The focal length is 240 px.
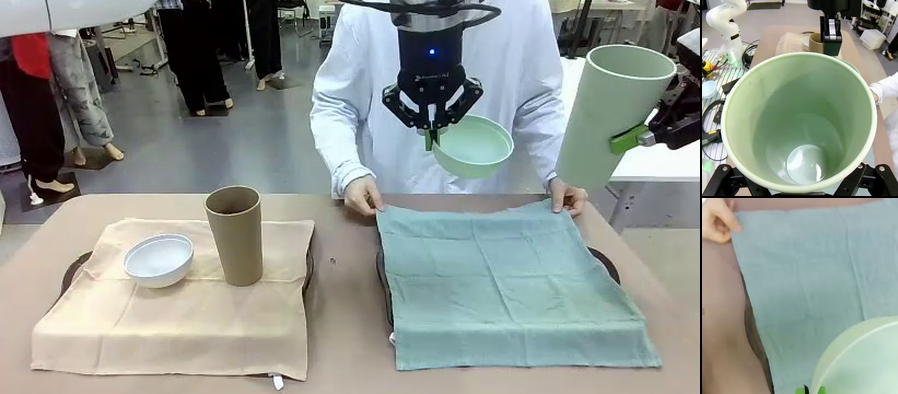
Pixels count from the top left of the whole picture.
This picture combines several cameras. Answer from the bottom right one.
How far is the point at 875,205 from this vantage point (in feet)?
1.436

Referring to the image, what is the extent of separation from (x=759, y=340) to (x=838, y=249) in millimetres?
218

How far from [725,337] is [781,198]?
0.277 metres

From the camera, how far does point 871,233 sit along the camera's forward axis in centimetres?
43.3

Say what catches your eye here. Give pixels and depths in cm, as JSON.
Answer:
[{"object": "mint green bowl", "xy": [884, 374], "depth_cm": 18.0}]

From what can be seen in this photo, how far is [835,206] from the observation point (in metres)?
0.442

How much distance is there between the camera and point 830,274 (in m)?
0.422

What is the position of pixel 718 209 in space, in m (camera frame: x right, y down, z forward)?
(-0.126, -0.137, 0.341)

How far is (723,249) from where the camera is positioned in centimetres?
39.6

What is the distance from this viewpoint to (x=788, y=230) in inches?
16.16

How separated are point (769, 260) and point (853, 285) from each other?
158mm

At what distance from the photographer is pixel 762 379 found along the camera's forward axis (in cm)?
42.6

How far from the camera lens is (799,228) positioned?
415 mm

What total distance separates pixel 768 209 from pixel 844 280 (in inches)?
7.48

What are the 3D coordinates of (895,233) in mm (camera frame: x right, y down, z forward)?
(189, -127, 434)
